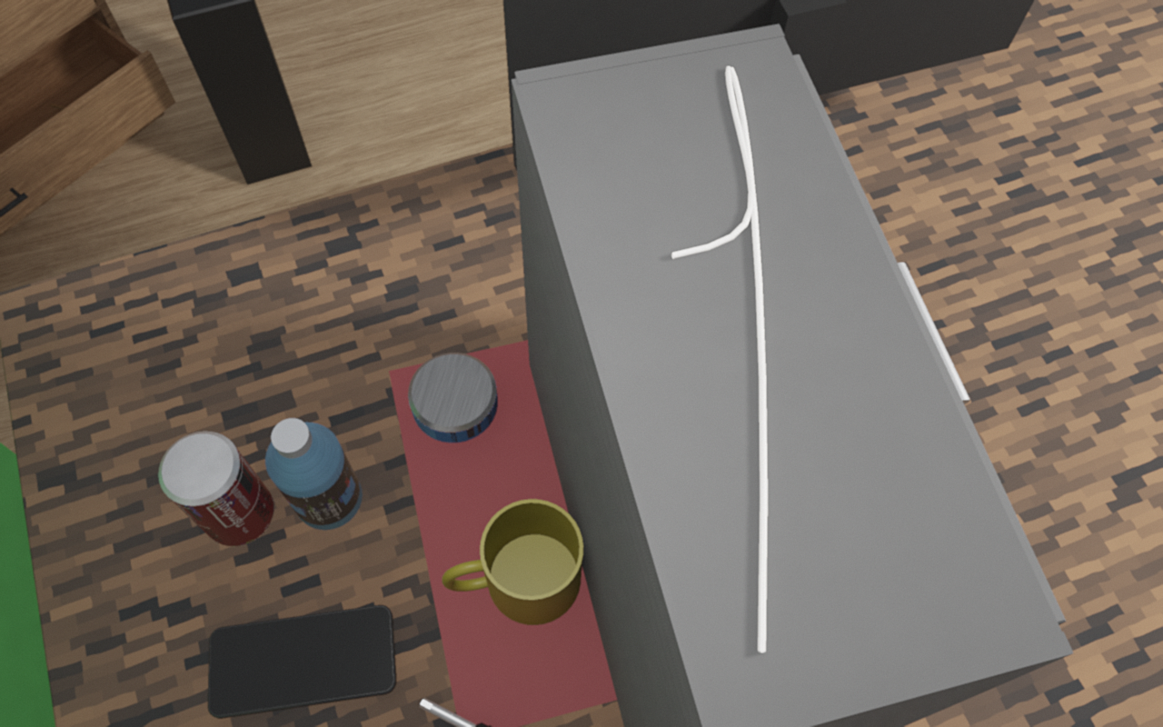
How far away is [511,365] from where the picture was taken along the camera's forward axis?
3.320 feet

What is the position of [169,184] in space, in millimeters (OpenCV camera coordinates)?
(-895, -390, 2173)

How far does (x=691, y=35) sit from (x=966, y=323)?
42.5 cm

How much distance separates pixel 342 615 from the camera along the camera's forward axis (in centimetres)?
88.7

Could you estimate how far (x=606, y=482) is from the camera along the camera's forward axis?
2.033ft

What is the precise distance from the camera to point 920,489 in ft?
1.727

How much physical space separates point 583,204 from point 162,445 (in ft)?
1.874

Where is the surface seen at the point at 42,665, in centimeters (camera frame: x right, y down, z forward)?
(-64.4, 36.1, 119.5)

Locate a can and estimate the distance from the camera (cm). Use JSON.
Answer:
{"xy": [216, 488], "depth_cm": 82.0}

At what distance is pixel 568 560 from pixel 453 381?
203 millimetres

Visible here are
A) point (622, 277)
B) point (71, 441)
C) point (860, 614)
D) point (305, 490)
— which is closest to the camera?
point (860, 614)

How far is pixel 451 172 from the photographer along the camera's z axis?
1.122m

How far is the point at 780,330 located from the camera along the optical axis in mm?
568

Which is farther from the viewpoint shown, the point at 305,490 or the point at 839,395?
the point at 305,490

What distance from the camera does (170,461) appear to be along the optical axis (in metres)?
0.830

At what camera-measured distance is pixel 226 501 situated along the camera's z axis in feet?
2.735

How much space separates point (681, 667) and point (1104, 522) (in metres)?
0.639

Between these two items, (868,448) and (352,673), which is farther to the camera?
(352,673)
